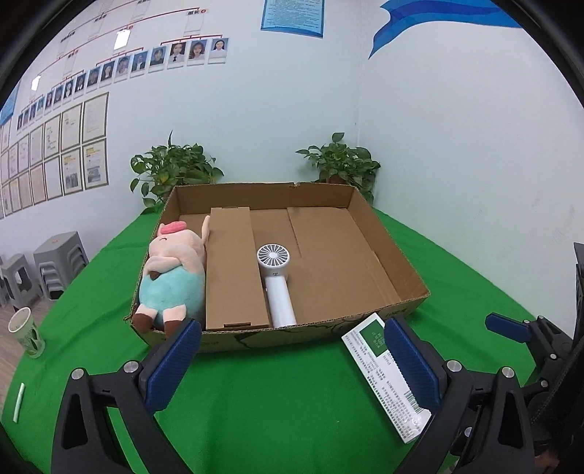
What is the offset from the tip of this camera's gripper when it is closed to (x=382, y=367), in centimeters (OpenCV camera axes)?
(11.3, 10.9, 9.8)

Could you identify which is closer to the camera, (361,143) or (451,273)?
(451,273)

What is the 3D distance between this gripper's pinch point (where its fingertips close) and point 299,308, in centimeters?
22.6

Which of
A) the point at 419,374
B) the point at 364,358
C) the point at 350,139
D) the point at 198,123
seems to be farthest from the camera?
the point at 350,139

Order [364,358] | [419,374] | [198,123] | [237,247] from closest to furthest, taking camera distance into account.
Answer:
[419,374] → [364,358] → [237,247] → [198,123]

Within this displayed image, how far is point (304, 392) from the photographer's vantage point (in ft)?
0.781

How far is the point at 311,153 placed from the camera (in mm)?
1225

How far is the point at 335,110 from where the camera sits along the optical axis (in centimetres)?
112.8

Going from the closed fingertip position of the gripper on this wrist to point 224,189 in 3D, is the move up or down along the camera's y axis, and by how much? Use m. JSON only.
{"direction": "up", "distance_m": 0.170}

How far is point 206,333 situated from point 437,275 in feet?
1.870

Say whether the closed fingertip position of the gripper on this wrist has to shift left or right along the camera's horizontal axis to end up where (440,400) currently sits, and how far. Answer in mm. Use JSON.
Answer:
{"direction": "right", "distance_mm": 52}

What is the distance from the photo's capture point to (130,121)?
0.884 meters

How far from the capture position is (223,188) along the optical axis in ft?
1.528

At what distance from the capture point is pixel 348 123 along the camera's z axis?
3.876 feet

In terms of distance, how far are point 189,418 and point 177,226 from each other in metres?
0.268

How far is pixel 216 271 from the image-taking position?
1.004 ft

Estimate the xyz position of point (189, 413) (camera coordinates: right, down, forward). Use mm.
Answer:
(-119, 192, 188)

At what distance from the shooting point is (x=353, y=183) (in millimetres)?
1083

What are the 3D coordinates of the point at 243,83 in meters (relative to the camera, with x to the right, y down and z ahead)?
(-0.264, -0.923, 0.958)

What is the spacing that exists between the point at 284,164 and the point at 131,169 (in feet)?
3.138

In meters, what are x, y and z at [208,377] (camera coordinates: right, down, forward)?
(-0.107, 0.167, 0.243)

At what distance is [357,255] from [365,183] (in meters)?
0.772

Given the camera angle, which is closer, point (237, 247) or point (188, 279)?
point (188, 279)

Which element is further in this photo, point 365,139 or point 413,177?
point 365,139

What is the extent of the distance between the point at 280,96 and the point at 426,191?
3.025 ft

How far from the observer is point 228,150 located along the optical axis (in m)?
1.130

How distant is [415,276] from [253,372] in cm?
30.7
